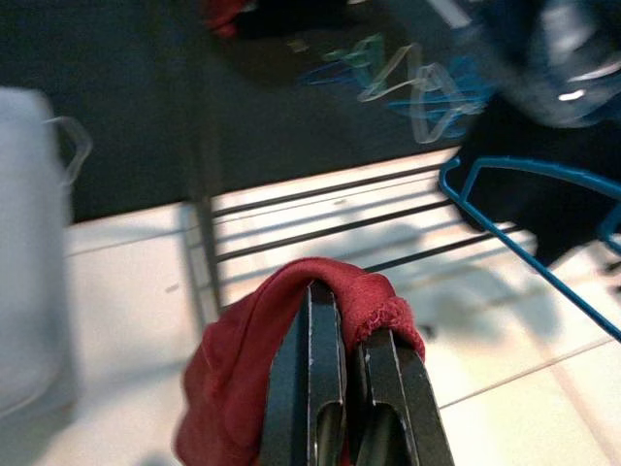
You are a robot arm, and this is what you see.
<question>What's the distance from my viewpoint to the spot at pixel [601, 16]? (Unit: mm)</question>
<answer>approx. 435 millimeters</answer>
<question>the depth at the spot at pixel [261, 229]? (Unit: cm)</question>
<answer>approx. 101.1 centimeters</answer>
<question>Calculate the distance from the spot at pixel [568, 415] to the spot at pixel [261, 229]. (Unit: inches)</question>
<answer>approx. 31.9 inches</answer>
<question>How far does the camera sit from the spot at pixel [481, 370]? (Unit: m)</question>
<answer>approx. 0.882 meters</answer>
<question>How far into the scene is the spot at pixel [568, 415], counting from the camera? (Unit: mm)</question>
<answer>approx. 843 millimeters</answer>
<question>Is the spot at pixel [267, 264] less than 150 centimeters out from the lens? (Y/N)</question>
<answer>Y</answer>
